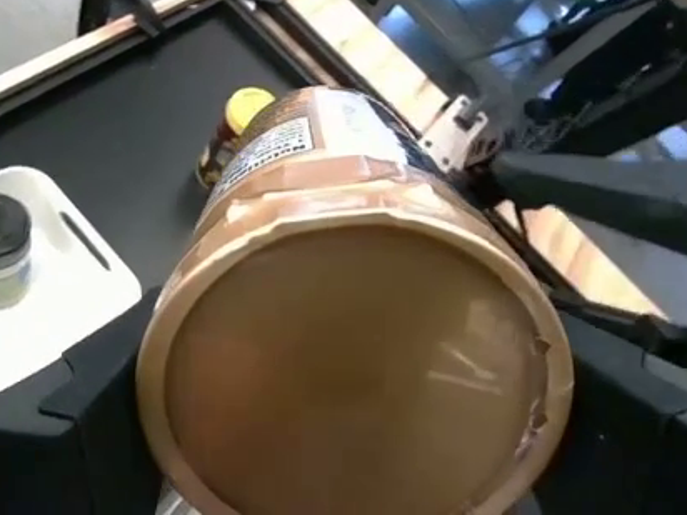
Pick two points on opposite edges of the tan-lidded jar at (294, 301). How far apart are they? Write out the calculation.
Actual size ≈ 5.2 cm
Edge pixels: (159, 301), (547, 301)
Size in pixels = 547 - 159 = 388 px
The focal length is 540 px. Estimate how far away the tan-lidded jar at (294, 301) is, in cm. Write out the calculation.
Depth = focal length * actual size / size in pixels = 540 * 5.2 / 388 = 7.2 cm
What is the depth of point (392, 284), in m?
0.074
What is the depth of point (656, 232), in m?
0.125
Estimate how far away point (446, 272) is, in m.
0.073
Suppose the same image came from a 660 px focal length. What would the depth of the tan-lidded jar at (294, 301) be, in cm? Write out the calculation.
Depth = focal length * actual size / size in pixels = 660 * 5.2 / 388 = 8.8 cm
